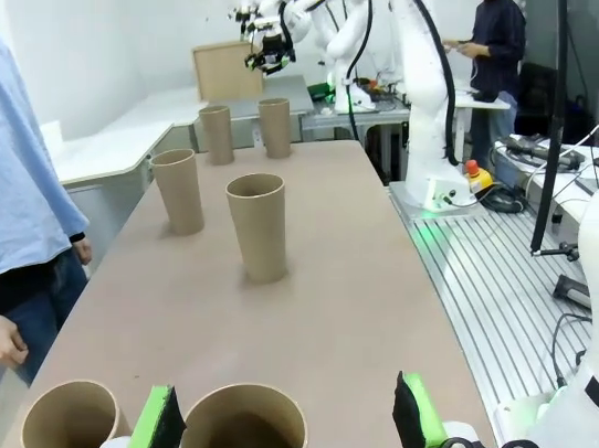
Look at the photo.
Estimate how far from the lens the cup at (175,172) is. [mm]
722 millimetres from the camera.

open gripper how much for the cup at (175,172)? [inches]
Close to 2.8 inches.

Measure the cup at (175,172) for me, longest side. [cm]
Looks like 17.5 centimetres.

